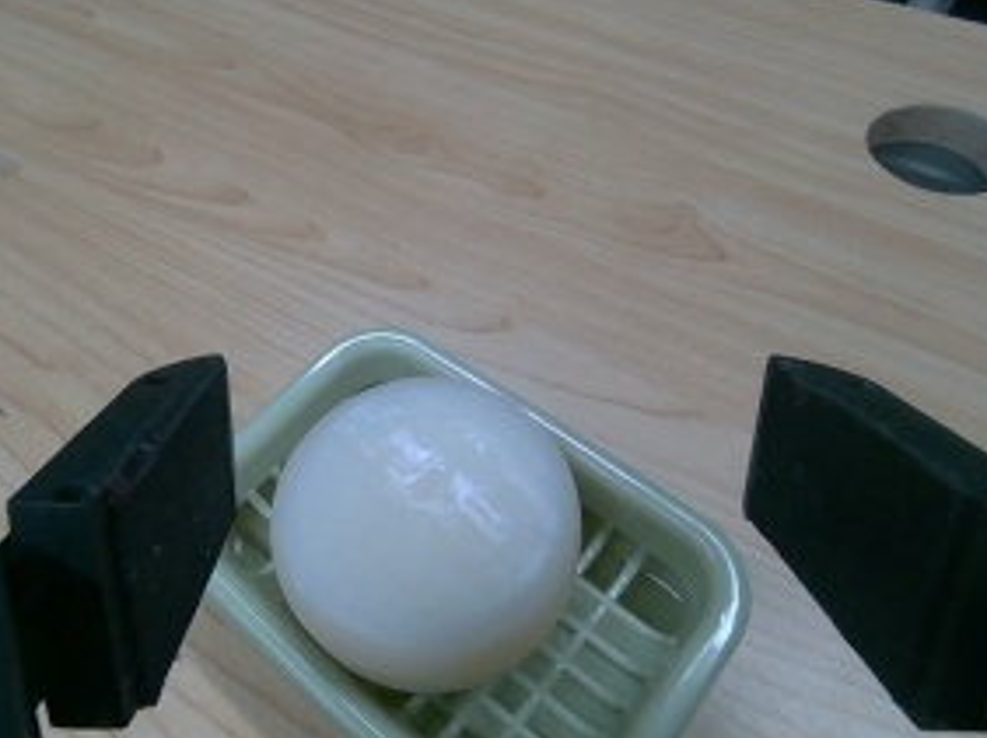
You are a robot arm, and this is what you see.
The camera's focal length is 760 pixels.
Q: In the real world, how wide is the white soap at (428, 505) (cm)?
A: I'd estimate 6.5 cm.
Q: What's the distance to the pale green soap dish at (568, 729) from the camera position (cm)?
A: Maybe 16.1 cm.
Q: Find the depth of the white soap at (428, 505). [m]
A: It's about 0.152 m away.
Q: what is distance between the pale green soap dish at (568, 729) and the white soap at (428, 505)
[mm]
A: Close to 59 mm.
